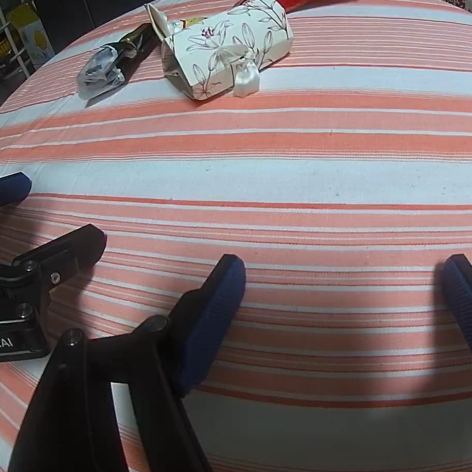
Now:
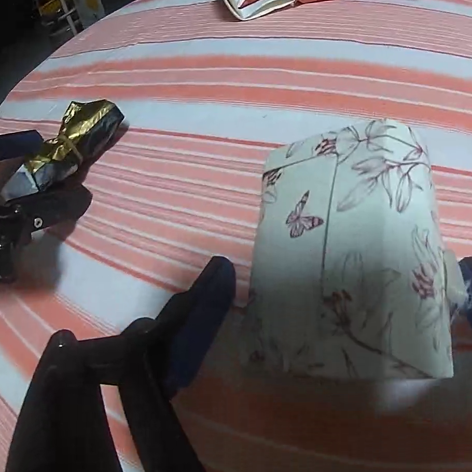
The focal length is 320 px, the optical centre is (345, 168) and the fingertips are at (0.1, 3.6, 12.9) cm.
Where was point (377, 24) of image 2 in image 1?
[323, 42]
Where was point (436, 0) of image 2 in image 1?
[383, 5]
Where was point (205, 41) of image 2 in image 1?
[142, 84]
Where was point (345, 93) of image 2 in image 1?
[296, 127]
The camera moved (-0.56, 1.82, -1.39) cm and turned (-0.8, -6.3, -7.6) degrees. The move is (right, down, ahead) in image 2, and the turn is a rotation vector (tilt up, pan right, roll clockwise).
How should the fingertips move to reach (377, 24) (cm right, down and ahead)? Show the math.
Same point in image 1: (323, 42)
Lens distortion: too large to triangulate
Depth by eye ≈ 21.9 cm
Right of the camera ≈ 2.4 cm
Down from the camera ≈ -10.7 cm
From the fingertips = (right, down, depth) − fingertips = (2.4, -10.7, 21.9) − (0.1, 3.6, 12.9) = (2.3, -14.3, 9.0) cm
Between the fingers? no
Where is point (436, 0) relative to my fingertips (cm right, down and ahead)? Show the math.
Same point in image 1: (383, 5)
Lens distortion: too large to triangulate
Depth by eye ≈ 25.0 cm
Right of the camera ≈ 8.2 cm
Down from the camera ≈ -15.1 cm
From the fingertips = (right, down, depth) − fingertips = (8.2, -15.1, 25.0) − (0.1, 3.6, 12.9) = (8.1, -18.7, 12.1) cm
Between the fingers? no
